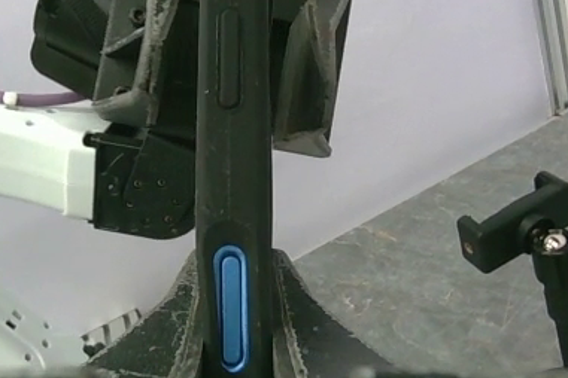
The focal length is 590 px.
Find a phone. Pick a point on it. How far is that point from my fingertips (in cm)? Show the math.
Where the fingertips would meet: at (243, 264), depth ≈ 14.9 cm
Phone: at (231, 48), depth ≈ 9.6 cm
Ahead = object depth − fingertip depth = 9.6 − 14.9 = -5.3 cm
Right of the fingertips ≈ -0.1 cm
Down from the fingertips ≈ -4.3 cm
Straight-line distance = √(ahead² + right² + down²) = √((-5.3)² + (-0.1)² + (-4.3)²) = 6.8 cm
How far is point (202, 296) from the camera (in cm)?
9.3
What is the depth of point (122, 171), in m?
0.321
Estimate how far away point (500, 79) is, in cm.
87.6
